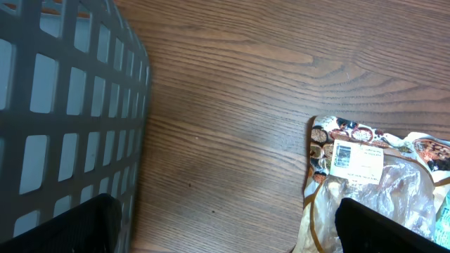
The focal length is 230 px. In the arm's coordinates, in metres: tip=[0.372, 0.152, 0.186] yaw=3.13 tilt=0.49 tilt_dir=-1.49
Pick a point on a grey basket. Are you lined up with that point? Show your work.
Grey basket: at (85, 129)
Going straight down, the gripper lands at: (233, 158)
Offset right in the image ≈ -0.094 m
Offset up in the image ≈ 0.034 m
Image right, in the arm's axes = (cos(yaw), sin(yaw)) = (cos(3.13), sin(3.13)) = (-1.000, 0.012)
Image up, in the arm's axes = (-sin(yaw), cos(yaw)) = (-0.012, -1.000)
Move = offset right × image right + offset up × image up = -0.094 × (-1.000, 0.012) + 0.034 × (-0.012, -1.000) = (0.094, -0.035) m
New position = tip + move = (0.372, 0.152) + (0.094, -0.035) = (0.466, 0.117) m
Distance to move = √(0.094² + (-0.035)²) = 0.100 m
Lined up (within 0.02 m)? 0.100 ≥ 0.02, so no
